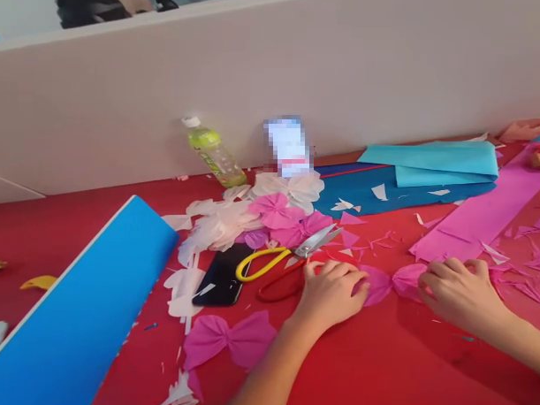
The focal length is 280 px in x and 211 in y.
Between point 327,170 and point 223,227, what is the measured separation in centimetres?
27.0

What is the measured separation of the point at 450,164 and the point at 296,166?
32.1 cm

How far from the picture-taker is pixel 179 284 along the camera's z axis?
503mm

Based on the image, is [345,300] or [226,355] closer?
[345,300]

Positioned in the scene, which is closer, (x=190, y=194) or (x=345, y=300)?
(x=345, y=300)

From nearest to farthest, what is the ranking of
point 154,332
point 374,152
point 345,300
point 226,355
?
point 345,300, point 226,355, point 154,332, point 374,152

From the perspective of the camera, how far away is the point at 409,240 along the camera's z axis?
0.420 meters

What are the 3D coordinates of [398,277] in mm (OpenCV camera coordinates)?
(184, 143, 361)

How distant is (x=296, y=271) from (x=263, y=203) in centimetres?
20.2

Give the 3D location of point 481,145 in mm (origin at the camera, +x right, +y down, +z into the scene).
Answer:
(443, -164, 513)

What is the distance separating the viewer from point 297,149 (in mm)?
605

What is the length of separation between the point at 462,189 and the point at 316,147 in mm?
352

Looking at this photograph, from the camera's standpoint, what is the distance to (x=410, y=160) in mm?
554

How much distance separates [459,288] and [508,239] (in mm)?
205

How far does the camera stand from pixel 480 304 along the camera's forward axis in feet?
0.784

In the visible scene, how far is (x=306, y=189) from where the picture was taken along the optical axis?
0.588 metres

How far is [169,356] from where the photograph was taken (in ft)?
1.331

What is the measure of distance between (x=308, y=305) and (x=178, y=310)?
0.226m

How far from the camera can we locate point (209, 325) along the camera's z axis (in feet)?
1.372

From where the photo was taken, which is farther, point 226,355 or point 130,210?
point 130,210

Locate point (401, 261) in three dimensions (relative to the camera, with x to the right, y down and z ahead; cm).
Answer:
(20.3, 12.1, 38.9)

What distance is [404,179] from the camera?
0.533 m

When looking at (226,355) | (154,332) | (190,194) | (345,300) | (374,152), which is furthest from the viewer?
(190,194)
